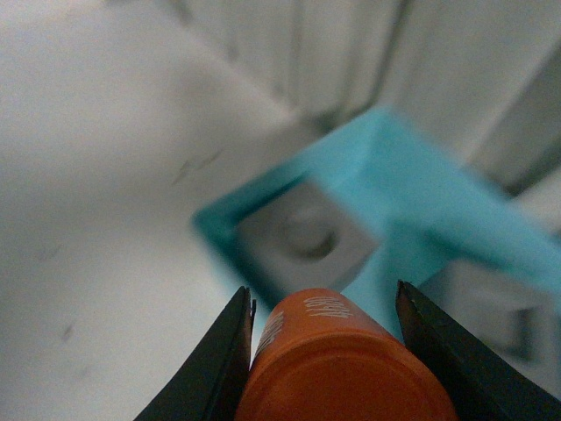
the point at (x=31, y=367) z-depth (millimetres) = 272
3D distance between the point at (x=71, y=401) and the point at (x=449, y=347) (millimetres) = 294
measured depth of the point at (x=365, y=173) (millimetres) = 393
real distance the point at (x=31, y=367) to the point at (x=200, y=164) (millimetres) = 244
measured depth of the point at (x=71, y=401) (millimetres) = 262
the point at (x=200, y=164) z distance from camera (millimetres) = 403
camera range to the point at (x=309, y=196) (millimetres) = 290
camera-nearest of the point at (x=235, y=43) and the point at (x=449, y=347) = point at (x=449, y=347)
